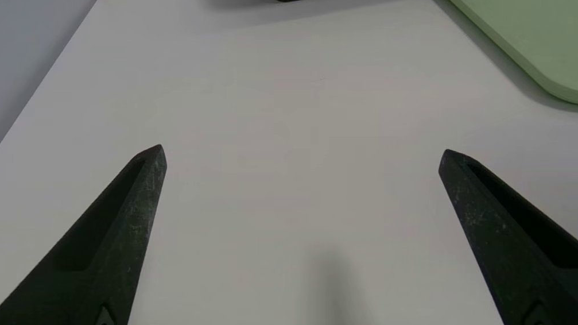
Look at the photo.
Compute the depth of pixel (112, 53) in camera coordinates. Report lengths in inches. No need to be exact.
16in.

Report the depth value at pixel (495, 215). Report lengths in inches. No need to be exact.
4in.

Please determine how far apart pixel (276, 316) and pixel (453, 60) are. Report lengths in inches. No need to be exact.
10in.

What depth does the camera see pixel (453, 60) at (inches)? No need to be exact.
12in.

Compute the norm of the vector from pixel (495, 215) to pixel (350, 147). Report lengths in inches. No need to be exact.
6in.

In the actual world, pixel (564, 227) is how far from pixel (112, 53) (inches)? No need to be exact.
17in.

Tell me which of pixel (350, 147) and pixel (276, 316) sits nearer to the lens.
Pixel (276, 316).

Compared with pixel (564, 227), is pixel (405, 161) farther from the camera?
Yes.

